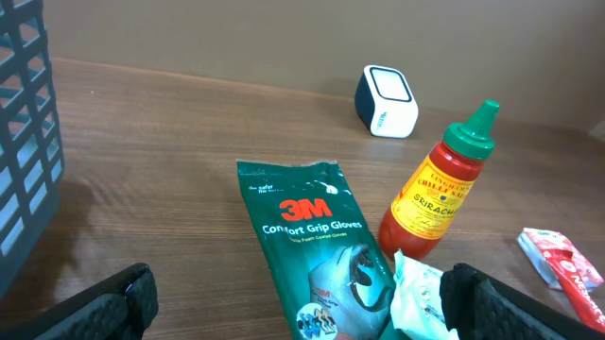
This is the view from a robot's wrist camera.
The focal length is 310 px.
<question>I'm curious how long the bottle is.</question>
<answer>18 cm</answer>
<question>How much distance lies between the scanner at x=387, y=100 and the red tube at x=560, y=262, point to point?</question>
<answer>33 cm</answer>
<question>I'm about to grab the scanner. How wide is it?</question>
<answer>12 cm</answer>
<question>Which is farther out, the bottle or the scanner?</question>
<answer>the scanner</answer>
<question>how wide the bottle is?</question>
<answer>5 cm</answer>
